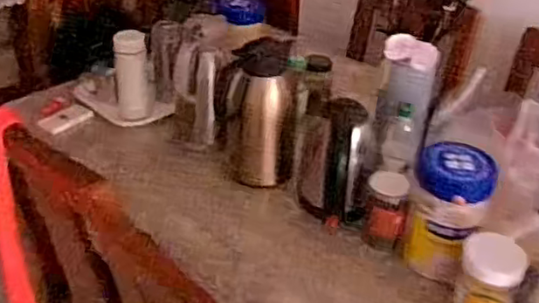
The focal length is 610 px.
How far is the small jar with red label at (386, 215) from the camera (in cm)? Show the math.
Edges: (390, 170), (380, 249)
Real size ≈ 14.2 cm
Apparent size = sqrt((390 - 380)^2 + (249 - 170)^2) = 80 px
Depth = focal length * real size / apparent size = 610 * 14.2 / 80 = 108.3 cm
